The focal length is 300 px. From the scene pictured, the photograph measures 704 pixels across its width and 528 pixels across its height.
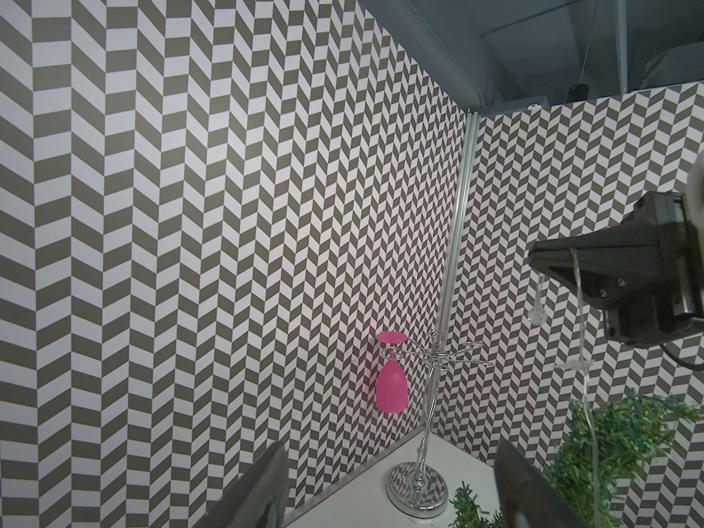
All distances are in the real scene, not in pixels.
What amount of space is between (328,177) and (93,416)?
18.10 inches

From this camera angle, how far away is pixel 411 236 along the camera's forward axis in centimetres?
77.6

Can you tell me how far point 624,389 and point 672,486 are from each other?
7.68 inches

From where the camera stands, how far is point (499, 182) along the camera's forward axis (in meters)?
0.84

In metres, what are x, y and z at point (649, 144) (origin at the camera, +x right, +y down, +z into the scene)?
(0.657, -0.248, 0.616)

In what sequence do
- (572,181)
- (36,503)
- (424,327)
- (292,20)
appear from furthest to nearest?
(424,327)
(572,181)
(292,20)
(36,503)

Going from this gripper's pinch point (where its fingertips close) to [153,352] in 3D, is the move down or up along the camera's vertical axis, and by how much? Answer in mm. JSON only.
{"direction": "down", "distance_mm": 54}

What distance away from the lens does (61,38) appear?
12.55 inches

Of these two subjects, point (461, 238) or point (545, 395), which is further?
point (461, 238)

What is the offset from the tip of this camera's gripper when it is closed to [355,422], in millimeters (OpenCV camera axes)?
(3, 308, 611)

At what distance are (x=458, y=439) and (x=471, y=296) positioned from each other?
1.392ft

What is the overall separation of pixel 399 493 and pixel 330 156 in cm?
68.3

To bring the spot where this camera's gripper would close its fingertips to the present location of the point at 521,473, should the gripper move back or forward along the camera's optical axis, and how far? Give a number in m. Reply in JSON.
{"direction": "back", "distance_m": 0.022}

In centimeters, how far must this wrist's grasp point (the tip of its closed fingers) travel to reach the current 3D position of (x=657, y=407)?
24.1

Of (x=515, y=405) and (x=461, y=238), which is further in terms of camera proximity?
(x=461, y=238)

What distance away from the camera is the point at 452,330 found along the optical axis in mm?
917

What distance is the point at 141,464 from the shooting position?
40.0 cm

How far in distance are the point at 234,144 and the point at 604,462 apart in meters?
0.52

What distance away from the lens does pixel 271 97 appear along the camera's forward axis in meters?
0.47

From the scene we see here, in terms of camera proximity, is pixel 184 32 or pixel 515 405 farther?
pixel 515 405

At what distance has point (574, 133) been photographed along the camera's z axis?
717mm

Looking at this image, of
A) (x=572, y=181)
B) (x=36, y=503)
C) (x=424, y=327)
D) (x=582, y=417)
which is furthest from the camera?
(x=424, y=327)

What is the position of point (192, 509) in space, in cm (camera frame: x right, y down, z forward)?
(-24.2, 35.1, 45.0)

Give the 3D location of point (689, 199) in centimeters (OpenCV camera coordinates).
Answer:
(19.8, -3.6, 16.0)

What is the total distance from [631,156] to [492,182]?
30.8 centimetres

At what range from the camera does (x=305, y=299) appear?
56.0cm

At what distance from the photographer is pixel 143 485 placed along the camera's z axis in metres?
0.40
